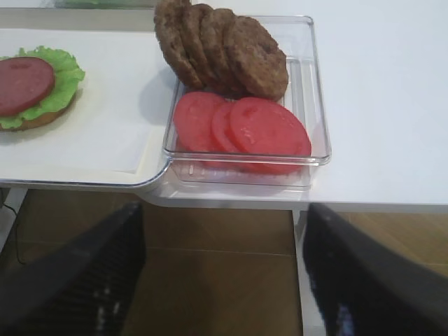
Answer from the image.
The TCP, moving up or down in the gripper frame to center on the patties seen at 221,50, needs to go 43 millimetres up.
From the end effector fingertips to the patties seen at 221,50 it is 232 millimetres.
